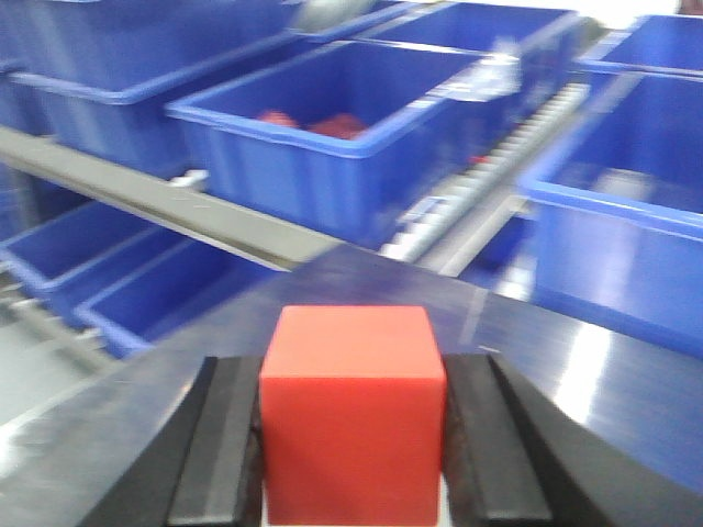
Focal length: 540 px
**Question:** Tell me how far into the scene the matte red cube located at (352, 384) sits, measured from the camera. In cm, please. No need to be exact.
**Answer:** Approx. 10 cm.

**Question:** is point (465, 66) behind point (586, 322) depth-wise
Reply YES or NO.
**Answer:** YES.

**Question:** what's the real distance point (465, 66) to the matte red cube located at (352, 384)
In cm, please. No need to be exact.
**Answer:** Approx. 95 cm.

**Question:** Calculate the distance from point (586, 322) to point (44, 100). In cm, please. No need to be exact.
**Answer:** Approx. 103 cm.

